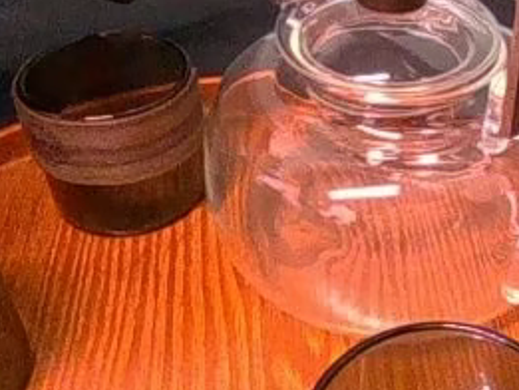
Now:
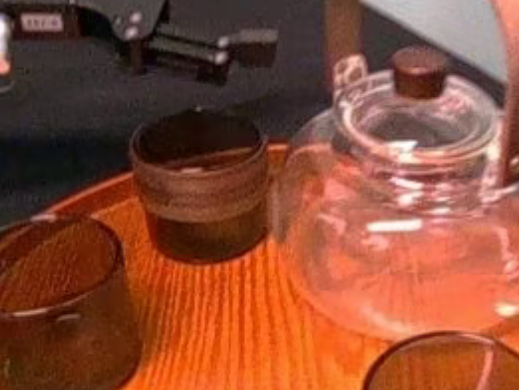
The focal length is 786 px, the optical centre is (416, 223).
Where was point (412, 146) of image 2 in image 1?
[384, 80]
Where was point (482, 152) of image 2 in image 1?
[480, 85]
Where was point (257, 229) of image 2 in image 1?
[191, 190]
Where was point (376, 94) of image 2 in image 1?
[335, 8]
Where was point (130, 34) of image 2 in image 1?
out of view
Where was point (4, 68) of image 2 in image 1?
out of view
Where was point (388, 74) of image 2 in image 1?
out of view
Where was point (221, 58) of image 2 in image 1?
out of view
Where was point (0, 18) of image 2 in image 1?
out of view
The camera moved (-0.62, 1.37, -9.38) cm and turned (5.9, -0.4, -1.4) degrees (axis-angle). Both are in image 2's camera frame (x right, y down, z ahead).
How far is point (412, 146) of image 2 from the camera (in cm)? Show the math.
Match in image 1: (384, 80)
Lens distortion: small
Without the rotation = (384, 80) rotated by (-5.9, 0.4, 1.4) degrees = (392, 162)
Disparity in x = 392 - 412 = -20 px
Pixels from centre = 392 - 416 = -24 px
Depth = (focal length * move right - pixels from centre * move ahead) / disparity = (786 * (-0.62) - (-24) * (-9.38)) / (-20) = (-487.32 - 225.12) / (-20) = -712.44 / (-20) = 35.6 cm
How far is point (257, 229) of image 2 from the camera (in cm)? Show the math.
Match in image 1: (191, 190)
Lens distortion: small
Without the rotation = (191, 190) rotated by (-5.9, 0.4, 1.4) degrees = (197, 266)
Disparity in x = 197 - 257 = -60 px
Pixels from centre = 197 - 416 = -219 px
Depth = (focal length * move right - pixels from centre * move ahead) / disparity = (786 * (-0.62) - (-219) * (-9.38)) / (-60) = (-487.32 - 2054.22) / (-60) = -2541.54 / (-60) = 42.4 cm
